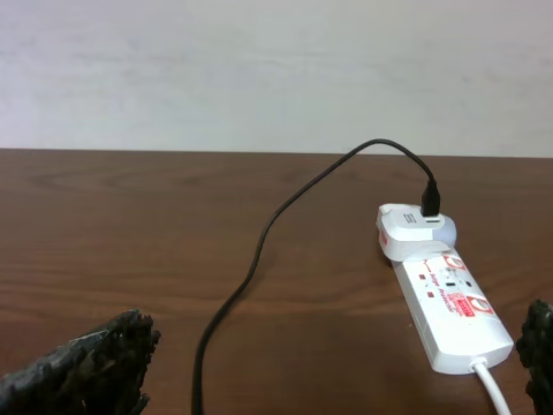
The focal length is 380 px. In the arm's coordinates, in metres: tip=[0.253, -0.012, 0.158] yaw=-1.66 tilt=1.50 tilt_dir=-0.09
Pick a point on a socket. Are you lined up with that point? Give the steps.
Socket: at (451, 302)
Spot straight below the gripper: below the image
Gap right in the image ≈ 0.106 m
Gap up in the image ≈ 0.162 m
Image right, in the arm's axes = (cos(yaw), sin(yaw)) = (cos(-1.66), sin(-1.66)) = (-0.089, -0.996)
Image up, in the arm's axes = (-sin(yaw), cos(yaw)) = (0.996, -0.089)
Move = gap right · image right + gap up · image up = 0.106 · (-0.089, -0.996) + 0.162 · (0.996, -0.089) = (0.152, -0.120) m
New position = tip + move = (0.253, -0.012) + (0.152, -0.120) = (0.405, -0.132) m
Distance to move = √(0.152² + (-0.120)²) = 0.194 m
Lined up (within 0.02 m)? 0.194 ≥ 0.02, so no
